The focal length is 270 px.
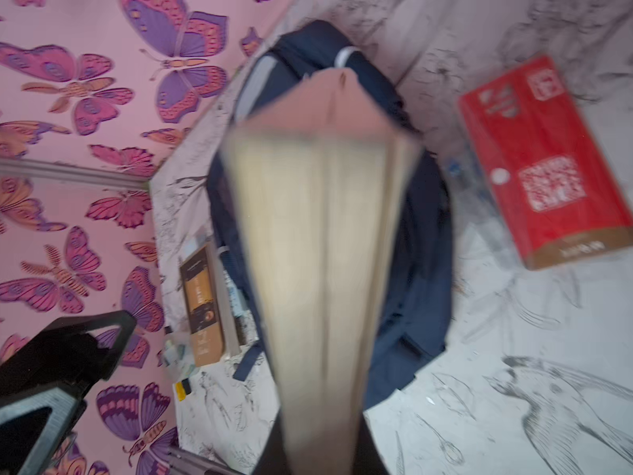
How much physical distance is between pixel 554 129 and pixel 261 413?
0.55 metres

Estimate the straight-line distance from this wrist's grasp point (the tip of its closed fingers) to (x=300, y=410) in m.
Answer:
0.03

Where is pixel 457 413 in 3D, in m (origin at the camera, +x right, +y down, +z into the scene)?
(0.148, 0.171, 0.282)

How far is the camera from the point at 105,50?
0.46 meters

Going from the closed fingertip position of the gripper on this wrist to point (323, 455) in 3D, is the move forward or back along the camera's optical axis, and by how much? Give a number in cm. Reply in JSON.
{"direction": "back", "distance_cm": 3.5}

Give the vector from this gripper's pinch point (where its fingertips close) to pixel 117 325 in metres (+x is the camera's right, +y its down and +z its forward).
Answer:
(-0.167, 0.021, 0.133)

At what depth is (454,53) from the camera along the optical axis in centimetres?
27.7

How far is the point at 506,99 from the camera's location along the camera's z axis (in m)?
0.23

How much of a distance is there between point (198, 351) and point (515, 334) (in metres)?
0.54

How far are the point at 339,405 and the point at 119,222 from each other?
0.95 metres

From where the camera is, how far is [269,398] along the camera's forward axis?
47.3 centimetres

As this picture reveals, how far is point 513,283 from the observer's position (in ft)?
0.82

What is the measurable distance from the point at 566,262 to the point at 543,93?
13.4 cm

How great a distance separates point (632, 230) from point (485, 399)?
18.1cm

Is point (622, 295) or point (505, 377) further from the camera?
point (505, 377)

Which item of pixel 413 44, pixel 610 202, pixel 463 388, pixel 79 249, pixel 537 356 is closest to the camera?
pixel 610 202

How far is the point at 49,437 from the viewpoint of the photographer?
0.17 meters

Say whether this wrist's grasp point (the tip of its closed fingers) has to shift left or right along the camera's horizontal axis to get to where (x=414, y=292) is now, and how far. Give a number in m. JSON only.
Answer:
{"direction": "right", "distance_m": 0.093}

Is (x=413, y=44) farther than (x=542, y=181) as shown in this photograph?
Yes

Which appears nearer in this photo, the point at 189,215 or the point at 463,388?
the point at 463,388

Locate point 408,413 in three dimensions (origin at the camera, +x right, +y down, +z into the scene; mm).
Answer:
(108, 191, 315)

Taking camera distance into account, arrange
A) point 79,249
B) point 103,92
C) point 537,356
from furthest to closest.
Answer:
point 79,249 > point 103,92 > point 537,356

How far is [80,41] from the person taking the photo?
0.44 m

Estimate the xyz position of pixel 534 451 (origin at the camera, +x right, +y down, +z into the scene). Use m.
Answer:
(0.195, 0.179, 0.243)

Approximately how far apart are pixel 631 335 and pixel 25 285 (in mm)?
1010

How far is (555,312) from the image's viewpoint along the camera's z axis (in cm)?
23.2

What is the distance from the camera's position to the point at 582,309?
0.22m
